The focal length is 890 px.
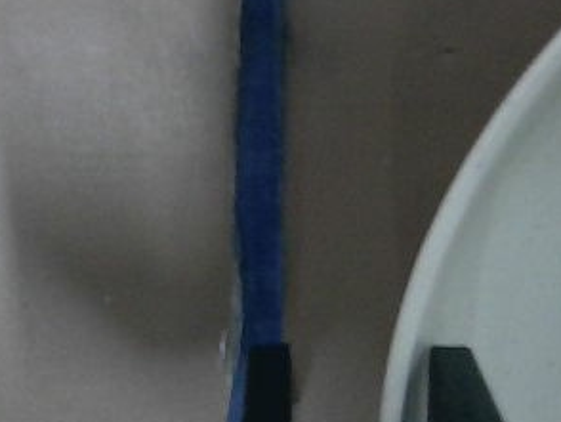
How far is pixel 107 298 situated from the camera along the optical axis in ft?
0.548

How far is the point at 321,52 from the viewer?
6.13 inches

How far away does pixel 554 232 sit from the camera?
0.524 feet

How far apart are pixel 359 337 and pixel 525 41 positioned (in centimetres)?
6.3

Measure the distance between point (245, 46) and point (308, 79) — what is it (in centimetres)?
1.3

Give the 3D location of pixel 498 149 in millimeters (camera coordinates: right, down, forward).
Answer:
(36, -10, 147)

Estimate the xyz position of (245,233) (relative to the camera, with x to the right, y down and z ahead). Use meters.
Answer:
(-0.006, 0.004, 0.164)

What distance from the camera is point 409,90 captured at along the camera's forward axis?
0.521 ft

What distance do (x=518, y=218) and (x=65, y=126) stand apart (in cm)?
8.2

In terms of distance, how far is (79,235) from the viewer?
0.163m

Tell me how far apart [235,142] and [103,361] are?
0.049 metres

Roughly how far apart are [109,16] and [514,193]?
7.7cm

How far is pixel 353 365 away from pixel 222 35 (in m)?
0.068

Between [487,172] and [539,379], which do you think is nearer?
[487,172]

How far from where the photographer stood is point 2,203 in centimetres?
16.0

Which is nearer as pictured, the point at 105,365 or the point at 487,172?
the point at 487,172

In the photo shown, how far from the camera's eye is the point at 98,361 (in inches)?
6.72

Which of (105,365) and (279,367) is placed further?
(105,365)

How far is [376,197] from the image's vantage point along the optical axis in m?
0.164

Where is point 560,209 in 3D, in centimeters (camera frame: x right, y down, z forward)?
(5.0, 0.0, 15.8)

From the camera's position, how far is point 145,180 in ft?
0.527
